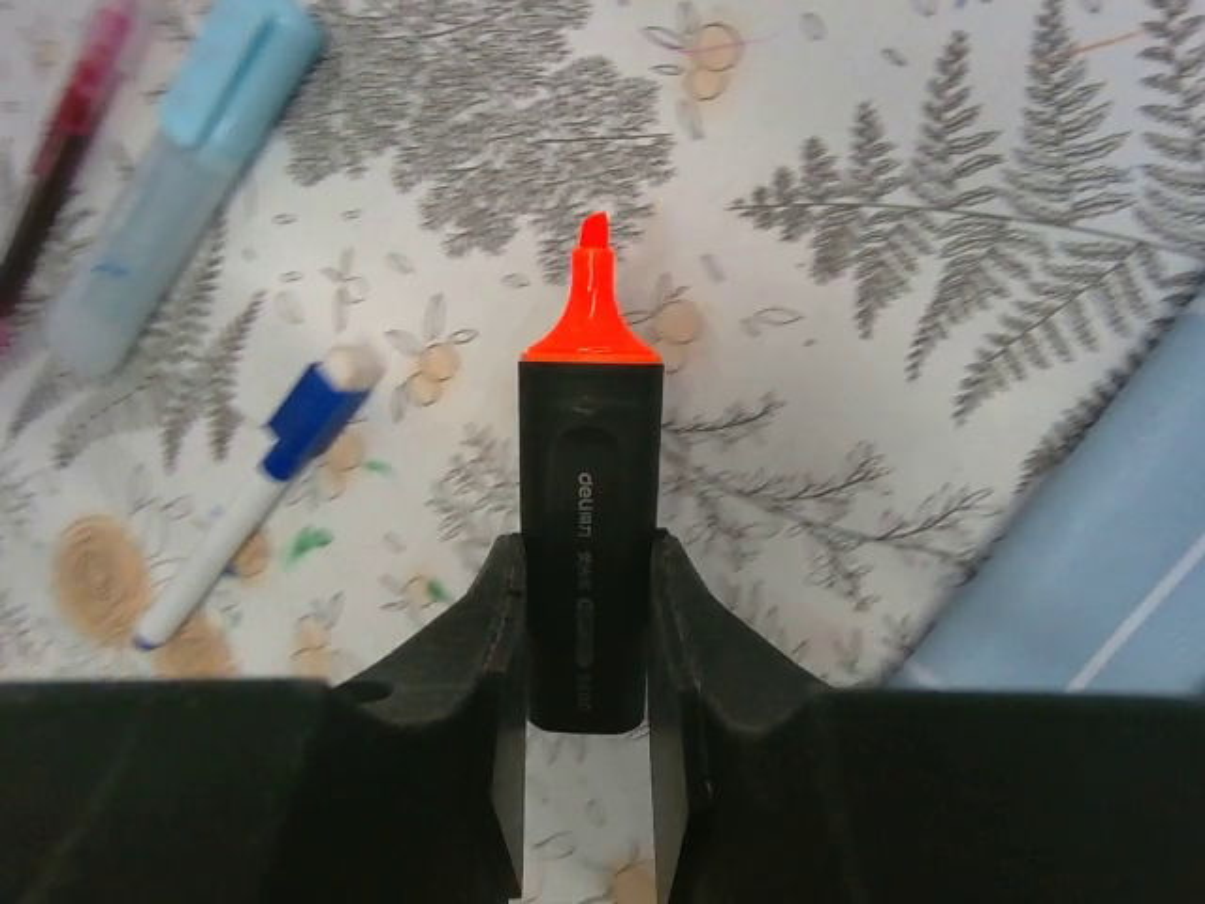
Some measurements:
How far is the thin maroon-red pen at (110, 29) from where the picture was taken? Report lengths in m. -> Maybe 0.204 m.
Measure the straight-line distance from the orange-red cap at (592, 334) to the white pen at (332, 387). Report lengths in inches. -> ~3.1 in
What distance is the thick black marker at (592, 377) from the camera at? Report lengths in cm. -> 13.0 cm or so.
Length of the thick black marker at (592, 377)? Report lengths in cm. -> It comes to about 9.8 cm.
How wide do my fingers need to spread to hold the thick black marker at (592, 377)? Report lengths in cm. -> I'd estimate 2.5 cm.
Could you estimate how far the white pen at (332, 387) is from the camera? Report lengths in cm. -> Estimated at 18.0 cm.
